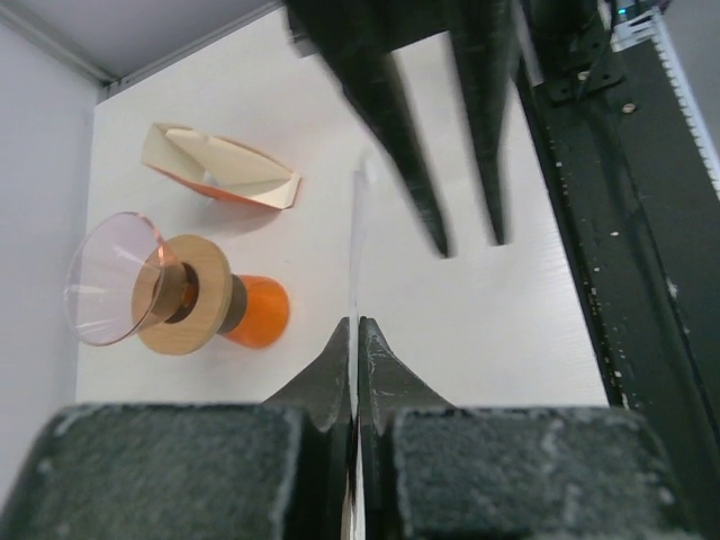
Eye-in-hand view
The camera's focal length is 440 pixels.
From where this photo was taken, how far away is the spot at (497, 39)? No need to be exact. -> 10cm
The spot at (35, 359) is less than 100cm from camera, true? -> Yes
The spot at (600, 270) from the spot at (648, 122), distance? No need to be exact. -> 15cm
